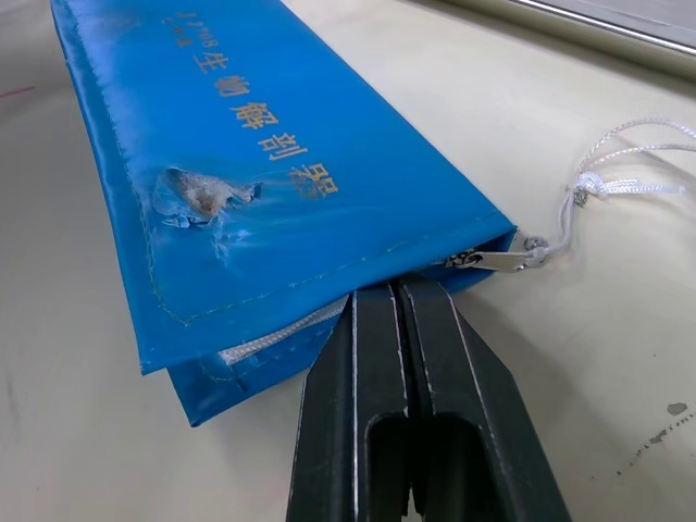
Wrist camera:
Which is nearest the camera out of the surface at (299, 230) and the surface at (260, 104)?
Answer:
the surface at (299, 230)
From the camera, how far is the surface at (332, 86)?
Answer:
141 mm
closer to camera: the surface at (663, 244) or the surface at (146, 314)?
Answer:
the surface at (146, 314)
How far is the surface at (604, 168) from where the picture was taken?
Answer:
138 mm
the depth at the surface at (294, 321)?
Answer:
83 mm
